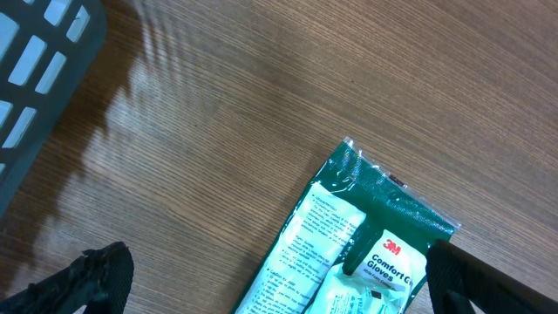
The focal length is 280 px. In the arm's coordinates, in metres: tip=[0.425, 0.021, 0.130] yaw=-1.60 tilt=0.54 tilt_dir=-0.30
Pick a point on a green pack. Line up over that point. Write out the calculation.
Green pack: pixel (359, 225)
Spot straight below the gripper: (252, 208)
Gap right in the image ~ 0.088 m
Gap up in the image ~ -0.013 m
Image right, in the arm's axes = (cos(yaw), sin(yaw)) = (cos(-1.60), sin(-1.60)) = (-0.029, -1.000)
Image up, in the arm's axes = (-sin(yaw), cos(yaw)) = (1.000, -0.029)
Move = gap right * image right + gap up * image up = 0.088 * (-0.029, -1.000) + (-0.013) * (1.000, -0.029) = (-0.016, -0.088) m
Target = tip + move = (0.425, 0.021) + (-0.016, -0.088) = (0.409, -0.067) m
Distance to move = sqrt((-0.016)**2 + (-0.088)**2) = 0.089 m
Already lined up (within 0.02 m)? 0.089 >= 0.02, so no
